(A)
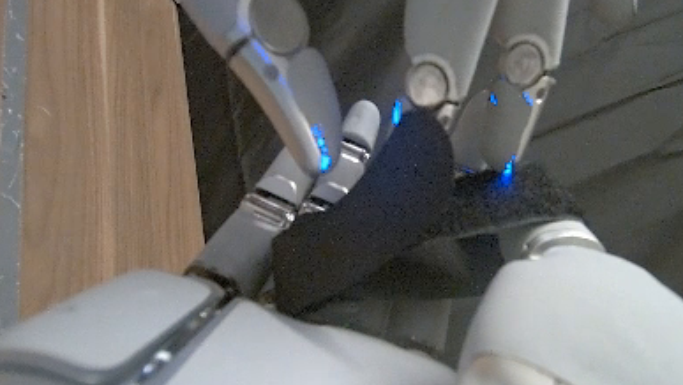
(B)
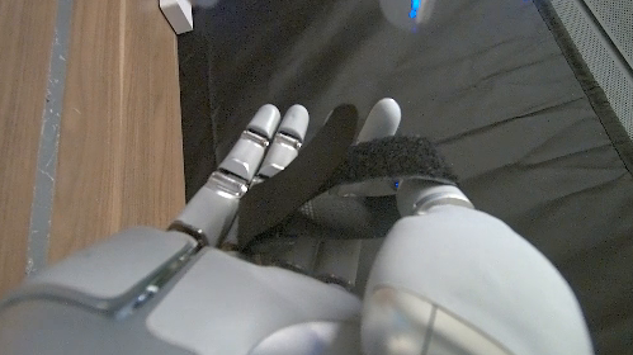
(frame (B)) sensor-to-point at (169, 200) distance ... 0.521 meters
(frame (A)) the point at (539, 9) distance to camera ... 0.094 meters
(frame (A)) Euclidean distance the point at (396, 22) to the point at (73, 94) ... 0.445 meters
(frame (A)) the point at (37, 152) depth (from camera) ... 0.384 meters
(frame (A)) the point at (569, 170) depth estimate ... 0.515 meters
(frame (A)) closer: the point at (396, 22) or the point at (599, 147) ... The point at (599, 147)
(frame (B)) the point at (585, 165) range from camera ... 0.519 meters
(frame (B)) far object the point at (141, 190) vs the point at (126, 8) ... The point at (126, 8)
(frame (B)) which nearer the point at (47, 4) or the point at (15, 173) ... The point at (15, 173)
